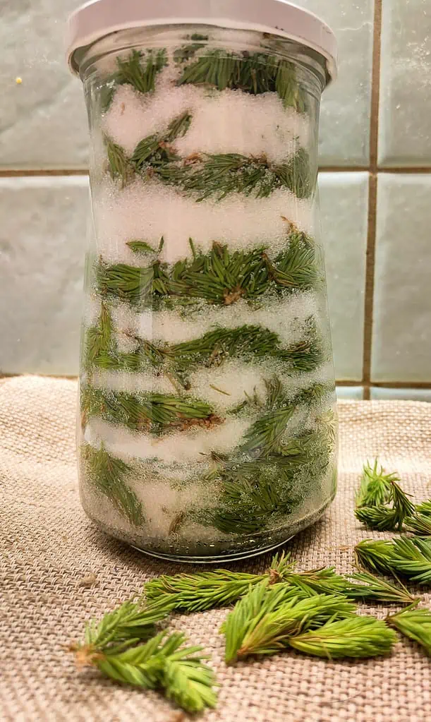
Of the jar base at <223, 555> and the spruce tip sprig at <277, 618>, the more remote from the camera is the jar base.
distance from the spruce tip sprig at <277, 618> to the jar neck at <207, 41> is roughly 0.145 m
The distance from the spot at <149, 503> to the jar base at <223, 555> is 0.025 m.
A string stretched from the spot at <178, 334> to the spot at <270, 358> would measure 0.026 m.
The distance from the camera to the jar neck at <207, 41> comes out to 0.225 m.
The distance from the camera to the spot at <270, 358> comes out to 0.240 m.
Looking through the camera, the spot at <149, 503> is about 0.242 m away.
